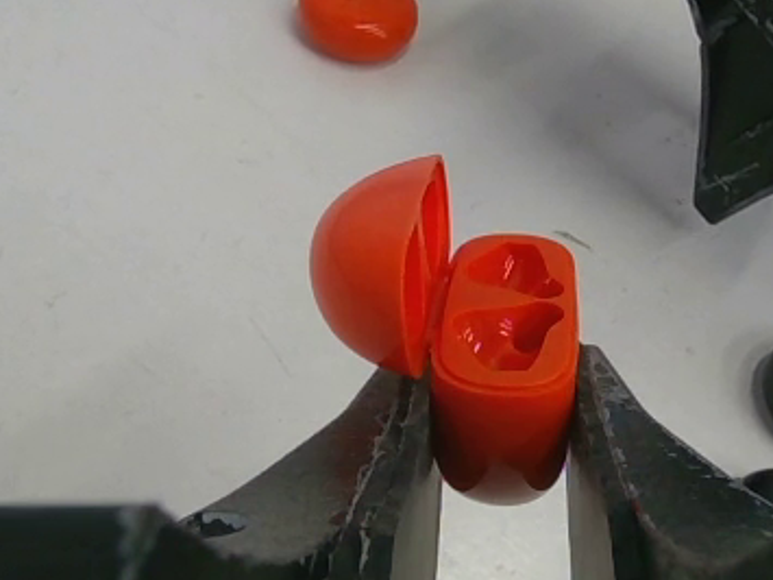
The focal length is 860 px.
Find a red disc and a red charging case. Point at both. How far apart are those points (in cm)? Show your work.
Red disc: pixel (358, 11), depth ≈ 34.4 cm
Red charging case: pixel (484, 317), depth ≈ 12.7 cm
Gap across the image ≈ 12.2 cm
Depth gap = 34.4 - 12.7 = 21.7 cm
Distance = √(gap across the image² + depth gap²) = √(12.2² + 21.7²) = 24.9 cm
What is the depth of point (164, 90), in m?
0.316
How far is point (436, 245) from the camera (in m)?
0.136
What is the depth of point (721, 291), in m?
0.337
